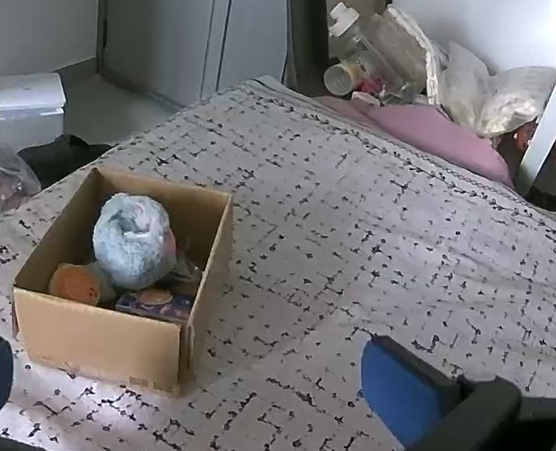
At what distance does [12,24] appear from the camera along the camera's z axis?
4.890 ft

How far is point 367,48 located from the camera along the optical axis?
3.562ft

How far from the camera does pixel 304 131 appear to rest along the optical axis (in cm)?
87.6

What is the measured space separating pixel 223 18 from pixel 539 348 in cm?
127.7

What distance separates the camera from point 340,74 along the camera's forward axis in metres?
1.09

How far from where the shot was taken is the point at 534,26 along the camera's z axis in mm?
1144

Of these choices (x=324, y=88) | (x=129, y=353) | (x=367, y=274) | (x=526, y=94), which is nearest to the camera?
(x=129, y=353)

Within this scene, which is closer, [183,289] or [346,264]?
[183,289]

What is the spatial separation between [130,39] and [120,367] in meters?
1.53

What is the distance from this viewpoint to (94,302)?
50.8 centimetres

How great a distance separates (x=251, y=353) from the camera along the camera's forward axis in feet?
1.79

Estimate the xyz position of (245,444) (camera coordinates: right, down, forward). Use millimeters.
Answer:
(-23, 180, 462)

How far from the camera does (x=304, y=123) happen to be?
0.89 meters

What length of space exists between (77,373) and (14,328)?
0.271 feet

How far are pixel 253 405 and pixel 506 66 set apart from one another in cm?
103.5

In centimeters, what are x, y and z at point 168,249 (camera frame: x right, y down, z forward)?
(-9.8, 2.2, 52.4)

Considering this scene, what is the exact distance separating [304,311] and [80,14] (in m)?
1.49

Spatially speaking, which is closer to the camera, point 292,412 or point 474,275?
point 292,412

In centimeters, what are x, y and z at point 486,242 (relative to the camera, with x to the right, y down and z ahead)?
(27.5, 2.3, 74.4)

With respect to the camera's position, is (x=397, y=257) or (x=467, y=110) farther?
(x=467, y=110)

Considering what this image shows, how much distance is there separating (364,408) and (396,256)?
234 mm

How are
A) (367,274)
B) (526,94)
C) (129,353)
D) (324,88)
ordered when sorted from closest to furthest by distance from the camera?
(129,353) < (367,274) < (526,94) < (324,88)

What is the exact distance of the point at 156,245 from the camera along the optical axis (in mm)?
505
